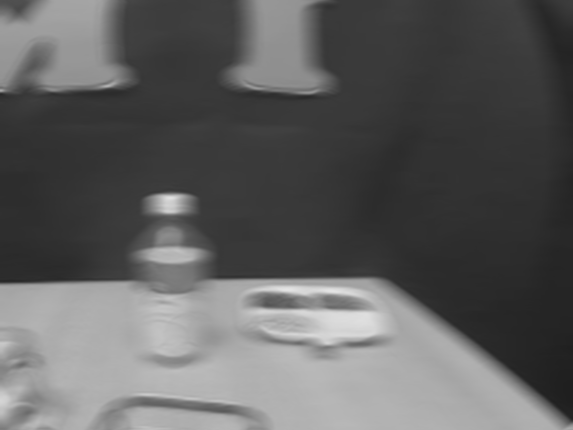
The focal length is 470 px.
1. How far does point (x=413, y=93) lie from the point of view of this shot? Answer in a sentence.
From where the picture was taken, point (x=413, y=93) is about 0.771 m away.
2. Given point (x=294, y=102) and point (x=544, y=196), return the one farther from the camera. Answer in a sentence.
From the camera's viewpoint, the farther of point (x=294, y=102) and point (x=544, y=196) is point (x=544, y=196).
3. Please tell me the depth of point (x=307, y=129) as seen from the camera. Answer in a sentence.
Relative to the camera, point (x=307, y=129) sits at a depth of 0.724 m.
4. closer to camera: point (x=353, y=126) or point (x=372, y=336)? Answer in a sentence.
Of point (x=372, y=336) and point (x=353, y=126), the one nearer the lens is point (x=372, y=336).
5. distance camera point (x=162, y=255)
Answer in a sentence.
From where the picture was taken, point (x=162, y=255) is about 0.398 m away.
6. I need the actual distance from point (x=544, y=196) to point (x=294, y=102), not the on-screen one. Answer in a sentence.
Point (x=544, y=196) and point (x=294, y=102) sit about 0.530 m from each other.
